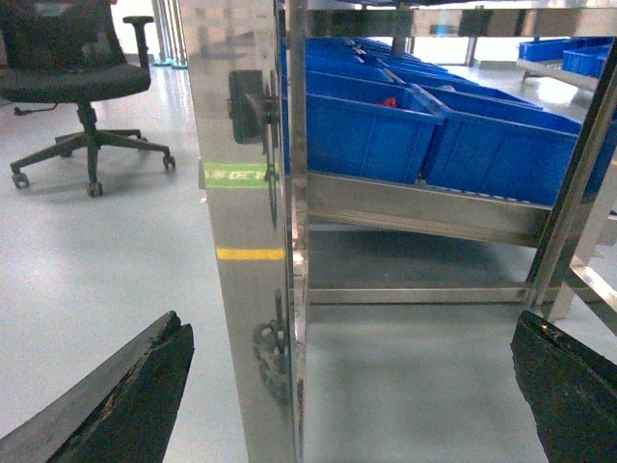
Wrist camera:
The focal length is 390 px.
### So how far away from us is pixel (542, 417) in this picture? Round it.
4 inches

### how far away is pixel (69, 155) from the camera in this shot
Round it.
75 inches

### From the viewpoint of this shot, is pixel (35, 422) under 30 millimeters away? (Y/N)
N

